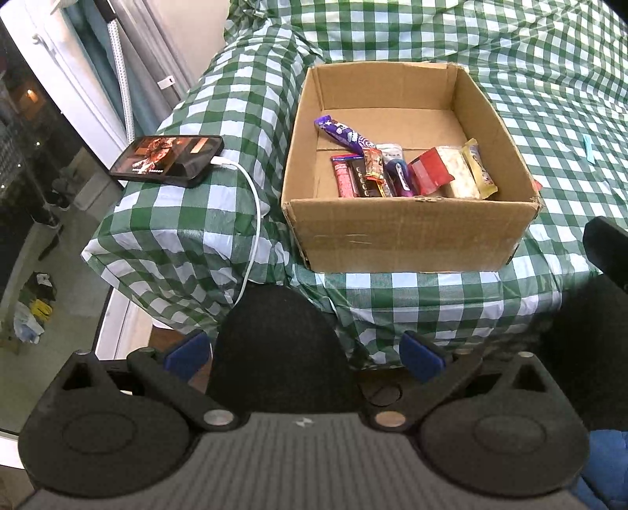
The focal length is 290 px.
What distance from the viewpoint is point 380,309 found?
0.360 meters

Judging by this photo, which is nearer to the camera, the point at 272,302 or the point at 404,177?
the point at 272,302

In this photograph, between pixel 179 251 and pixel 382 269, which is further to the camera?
pixel 382 269

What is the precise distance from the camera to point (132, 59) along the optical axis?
56.6 centimetres

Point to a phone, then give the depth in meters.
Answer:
(167, 159), 0.302 meters

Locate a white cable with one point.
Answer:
(258,219)

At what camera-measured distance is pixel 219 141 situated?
30.6 cm

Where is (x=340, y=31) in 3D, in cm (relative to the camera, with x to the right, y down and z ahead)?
(8.7, -57.1, 55.5)

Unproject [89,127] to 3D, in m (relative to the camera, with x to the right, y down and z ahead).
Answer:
(-0.768, -0.477, 0.740)

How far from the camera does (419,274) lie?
355 millimetres

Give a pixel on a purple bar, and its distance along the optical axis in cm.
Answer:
[343,133], 42.7 cm

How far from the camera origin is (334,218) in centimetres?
28.9

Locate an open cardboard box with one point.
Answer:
(408,232)

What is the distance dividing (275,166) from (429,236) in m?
0.245

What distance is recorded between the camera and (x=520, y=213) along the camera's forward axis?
0.776 ft

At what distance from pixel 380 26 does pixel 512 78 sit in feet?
1.229

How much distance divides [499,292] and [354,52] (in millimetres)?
655

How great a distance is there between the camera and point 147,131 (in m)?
0.741

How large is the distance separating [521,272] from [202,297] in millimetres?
438

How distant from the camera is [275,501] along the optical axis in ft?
0.119

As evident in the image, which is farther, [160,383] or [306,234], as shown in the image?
[306,234]
